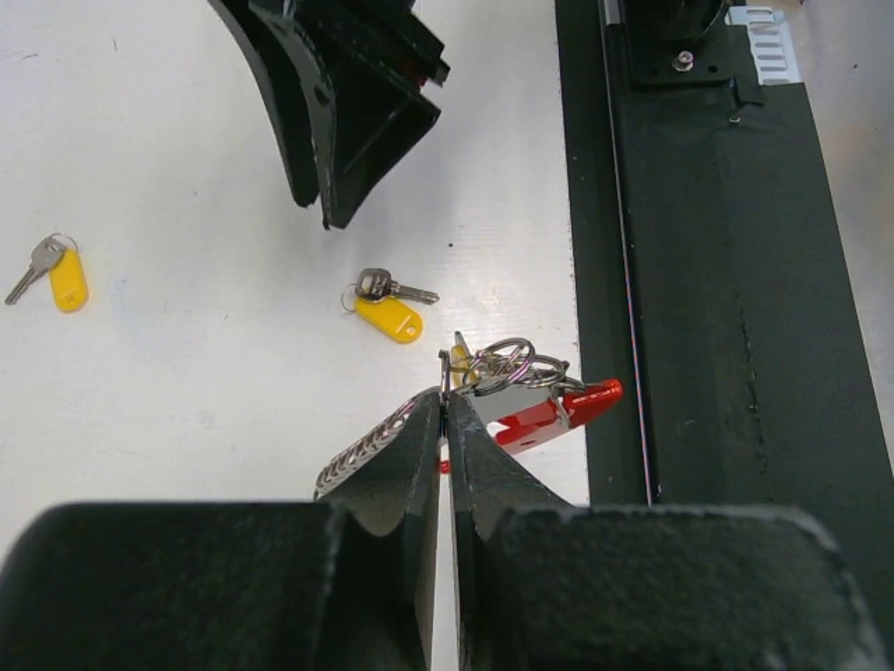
If the image were spun half a turn in its own plane, would the yellow tag @ x=389, y=315 lie to the right or left of the key @ x=48, y=252?
A. left B. right
Answer: A. left
Which way, left or right in the camera's view, would the key @ x=48, y=252 move if kicked on the side turned toward the yellow tag @ x=389, y=315?
A. left B. right
Answer: A. left
